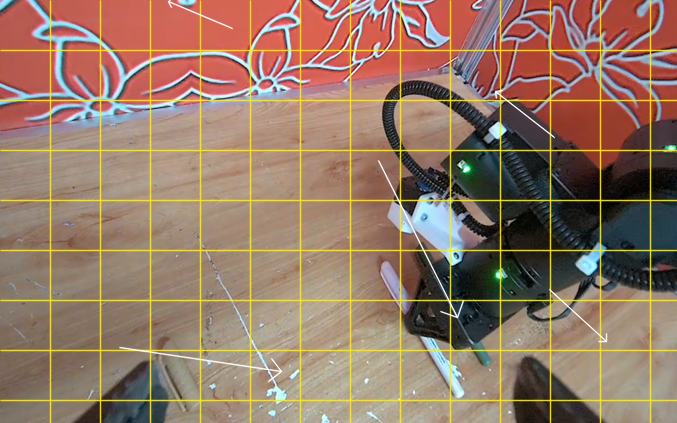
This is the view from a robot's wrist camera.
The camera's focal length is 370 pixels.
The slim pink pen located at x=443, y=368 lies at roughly 39.2 cm from the camera.
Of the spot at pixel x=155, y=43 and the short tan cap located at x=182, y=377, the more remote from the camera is the spot at pixel x=155, y=43.
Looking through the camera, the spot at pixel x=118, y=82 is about 46.4 cm away.
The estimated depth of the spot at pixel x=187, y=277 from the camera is 38.2 cm.
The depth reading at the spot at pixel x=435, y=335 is 36.7 cm.
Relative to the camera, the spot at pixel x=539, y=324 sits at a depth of 45.3 cm.
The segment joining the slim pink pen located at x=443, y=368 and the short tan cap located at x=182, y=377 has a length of 24.7 cm.
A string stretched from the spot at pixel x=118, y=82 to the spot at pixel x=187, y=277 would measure 27.0 cm.
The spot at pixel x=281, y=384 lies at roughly 35.1 cm from the camera.
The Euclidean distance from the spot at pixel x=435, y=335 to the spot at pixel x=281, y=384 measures 14.9 cm.
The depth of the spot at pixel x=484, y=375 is 40.2 cm.
